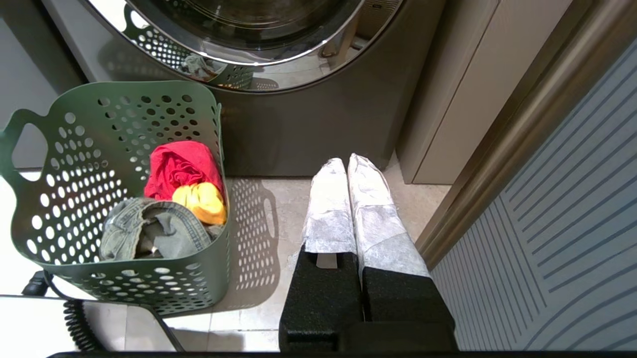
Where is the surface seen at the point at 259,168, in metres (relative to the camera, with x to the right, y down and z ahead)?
(-0.148, -0.024, 0.808)

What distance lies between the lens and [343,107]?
668 millimetres

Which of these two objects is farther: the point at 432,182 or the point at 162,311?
the point at 432,182

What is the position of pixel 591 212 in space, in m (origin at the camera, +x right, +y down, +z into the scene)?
(0.205, 0.026, 0.237)

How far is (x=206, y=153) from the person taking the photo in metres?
0.693

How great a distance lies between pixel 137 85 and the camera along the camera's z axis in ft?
1.941

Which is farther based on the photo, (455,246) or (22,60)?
(22,60)

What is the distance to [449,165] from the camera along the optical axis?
0.807m

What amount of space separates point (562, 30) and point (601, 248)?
159 mm

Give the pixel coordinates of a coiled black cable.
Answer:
(75,318)

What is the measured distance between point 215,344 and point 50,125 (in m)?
0.476

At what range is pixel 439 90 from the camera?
0.652 m

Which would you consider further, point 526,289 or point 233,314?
point 233,314

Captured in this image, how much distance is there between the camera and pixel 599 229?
23.1 centimetres

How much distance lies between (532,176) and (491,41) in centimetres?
35.3

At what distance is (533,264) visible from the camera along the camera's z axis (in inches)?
11.76

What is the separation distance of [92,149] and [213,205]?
25.0cm

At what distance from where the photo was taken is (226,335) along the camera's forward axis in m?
0.617
